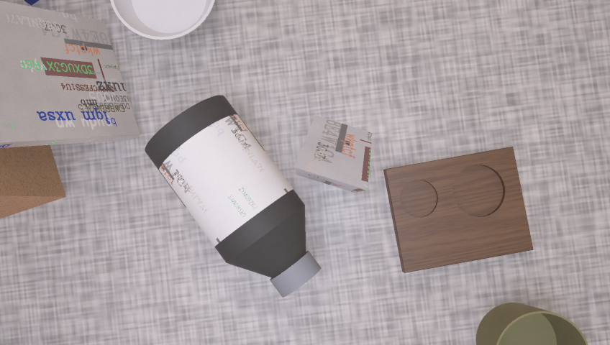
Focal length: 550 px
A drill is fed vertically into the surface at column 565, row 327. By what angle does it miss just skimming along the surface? 3 degrees
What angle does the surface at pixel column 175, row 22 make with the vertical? 90 degrees
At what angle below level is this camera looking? 87 degrees
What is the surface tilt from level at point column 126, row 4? 60 degrees
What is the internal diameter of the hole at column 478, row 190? 3 cm
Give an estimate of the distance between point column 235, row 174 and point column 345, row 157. 7 cm
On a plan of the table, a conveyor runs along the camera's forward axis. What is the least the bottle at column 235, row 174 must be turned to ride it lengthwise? 36 degrees
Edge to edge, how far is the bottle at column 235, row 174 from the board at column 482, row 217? 6 cm
